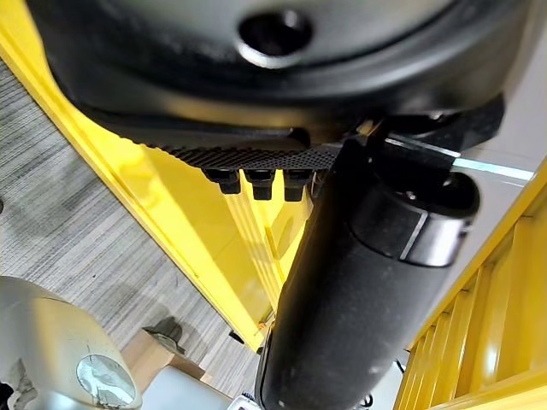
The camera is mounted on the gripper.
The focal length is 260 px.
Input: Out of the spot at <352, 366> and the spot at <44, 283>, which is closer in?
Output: The spot at <352, 366>.
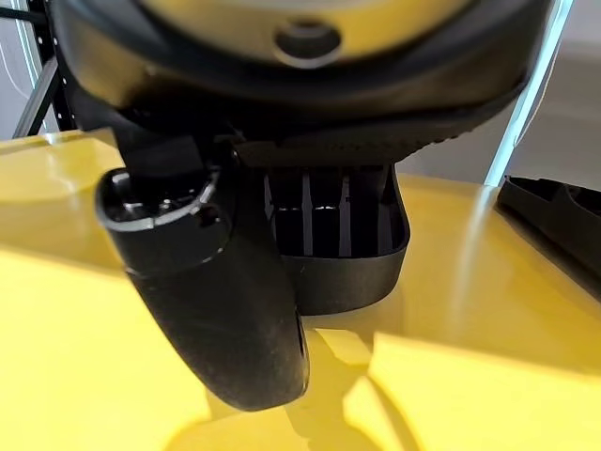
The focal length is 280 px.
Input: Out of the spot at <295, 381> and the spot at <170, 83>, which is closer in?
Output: The spot at <170, 83>.
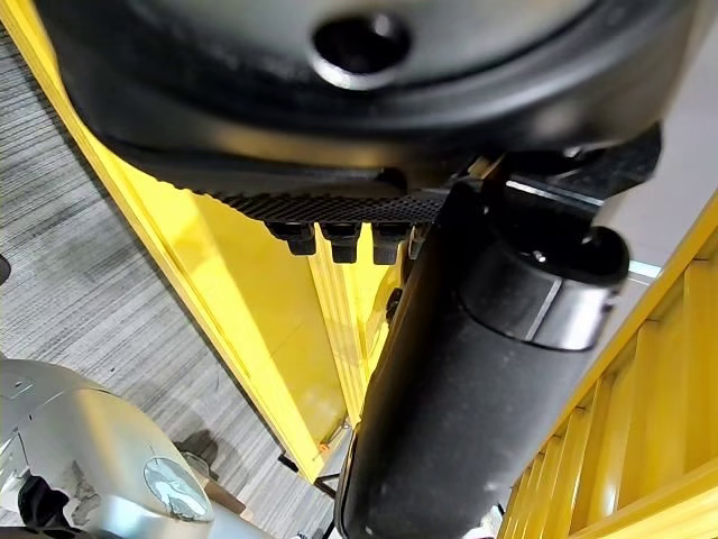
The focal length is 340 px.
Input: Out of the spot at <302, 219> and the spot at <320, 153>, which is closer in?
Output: The spot at <320, 153>.
